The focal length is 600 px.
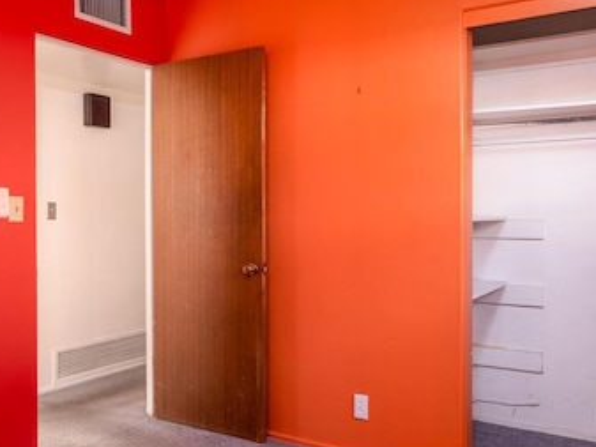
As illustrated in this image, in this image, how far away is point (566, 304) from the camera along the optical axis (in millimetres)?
3455

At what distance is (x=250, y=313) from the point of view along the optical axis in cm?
332

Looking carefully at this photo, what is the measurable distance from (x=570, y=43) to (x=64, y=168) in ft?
11.7

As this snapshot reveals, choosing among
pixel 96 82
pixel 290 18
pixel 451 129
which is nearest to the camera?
pixel 451 129

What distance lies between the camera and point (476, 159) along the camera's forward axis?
147 inches

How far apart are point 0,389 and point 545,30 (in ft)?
10.2

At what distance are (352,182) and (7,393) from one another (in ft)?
6.44

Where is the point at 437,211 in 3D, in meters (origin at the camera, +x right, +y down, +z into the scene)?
(0.66, -0.06, 2.84)

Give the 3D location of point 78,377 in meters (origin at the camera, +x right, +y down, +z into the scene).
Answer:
(-1.66, 1.16, 4.62)

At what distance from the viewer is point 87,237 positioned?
476cm

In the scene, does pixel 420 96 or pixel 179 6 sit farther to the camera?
pixel 179 6

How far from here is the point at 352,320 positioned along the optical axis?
3105 millimetres

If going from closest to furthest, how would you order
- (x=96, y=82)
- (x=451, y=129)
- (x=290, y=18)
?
1. (x=451, y=129)
2. (x=290, y=18)
3. (x=96, y=82)

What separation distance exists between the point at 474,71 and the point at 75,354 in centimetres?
351

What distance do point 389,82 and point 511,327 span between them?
1708mm

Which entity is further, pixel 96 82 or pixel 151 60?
pixel 96 82

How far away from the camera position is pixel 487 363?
371cm

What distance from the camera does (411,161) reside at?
2.91 meters

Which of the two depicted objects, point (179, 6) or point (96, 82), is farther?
point (96, 82)

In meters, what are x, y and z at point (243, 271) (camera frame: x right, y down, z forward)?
(-0.30, 0.26, 3.33)

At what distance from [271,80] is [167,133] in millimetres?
748

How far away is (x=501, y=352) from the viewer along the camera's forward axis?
144 inches

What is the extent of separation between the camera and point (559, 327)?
3475 millimetres
